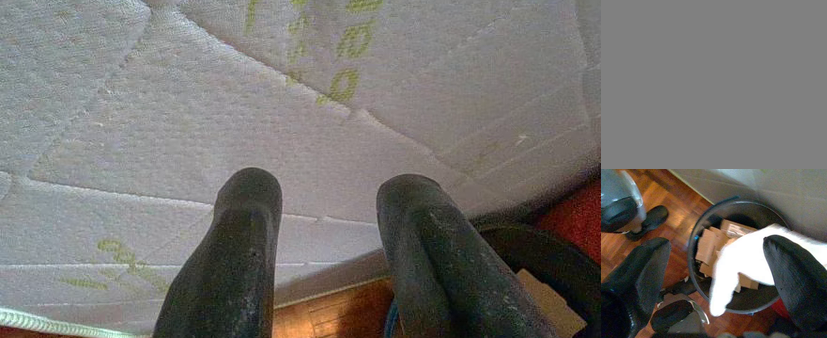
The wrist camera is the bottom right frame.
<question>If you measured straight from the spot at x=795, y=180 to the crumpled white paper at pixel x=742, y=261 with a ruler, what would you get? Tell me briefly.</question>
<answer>Looks like 17.5cm.</answer>
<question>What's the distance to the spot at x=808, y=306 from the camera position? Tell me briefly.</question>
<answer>6.2cm from the camera.</answer>
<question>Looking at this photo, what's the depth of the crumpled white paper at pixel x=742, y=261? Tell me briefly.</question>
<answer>28.3cm.</answer>
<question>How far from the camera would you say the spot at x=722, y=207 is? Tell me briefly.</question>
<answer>35.6cm or so.</answer>
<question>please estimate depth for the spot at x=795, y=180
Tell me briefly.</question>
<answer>25.5cm or so.</answer>
